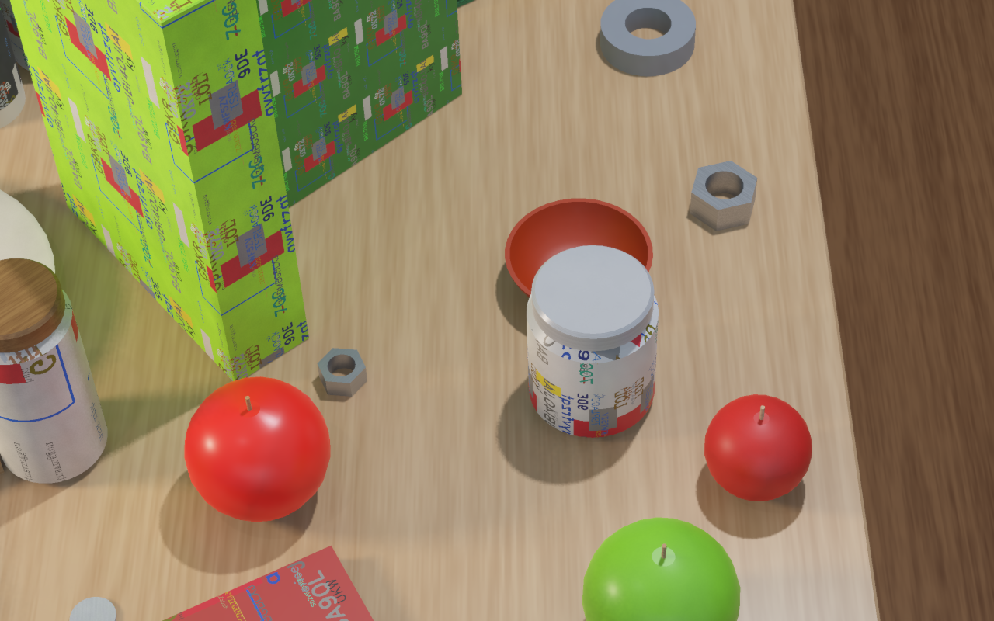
<question>Distance of the jar near (592, 341) from the lens?</question>
<answer>~114.1cm.</answer>
<question>depth of the nut near (338, 362)</question>
<answer>~124.7cm.</answer>
<question>Between the nut near (338, 362) and the jar near (592, 341), what's the distance?</question>
<answer>~18.3cm.</answer>
<question>i need the depth for the point at (341, 15)</question>
<answer>~126.2cm.</answer>
<question>Relative to the camera, is the point at (236, 436) nearer than the point at (396, 165)?</question>
<answer>Yep.</answer>
<question>From the camera, how far is the point at (692, 549)?</question>
<answer>~107.2cm.</answer>
